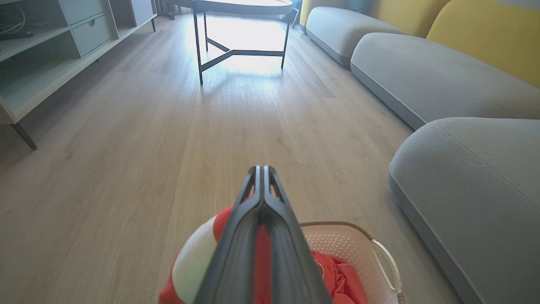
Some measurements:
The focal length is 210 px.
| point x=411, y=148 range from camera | 633 millimetres |
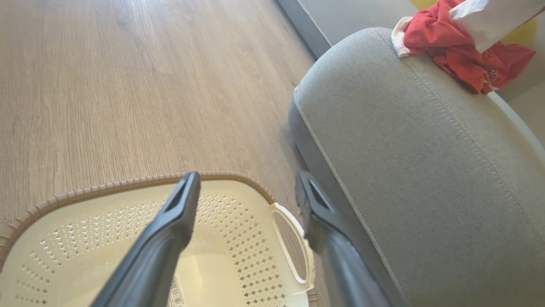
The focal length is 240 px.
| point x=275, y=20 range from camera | 1103 millimetres |
